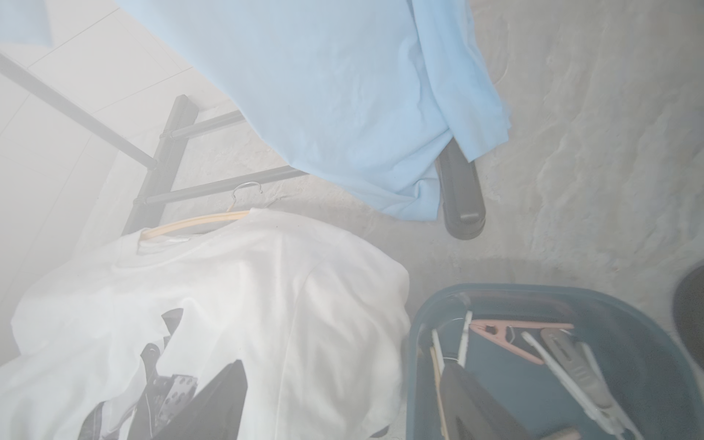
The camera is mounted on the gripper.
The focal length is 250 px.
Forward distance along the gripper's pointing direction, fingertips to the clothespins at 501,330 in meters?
0.104 meters

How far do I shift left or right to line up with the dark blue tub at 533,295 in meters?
0.149 meters to the right

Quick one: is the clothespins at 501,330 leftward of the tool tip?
no

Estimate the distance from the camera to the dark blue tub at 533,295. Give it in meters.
0.193 meters

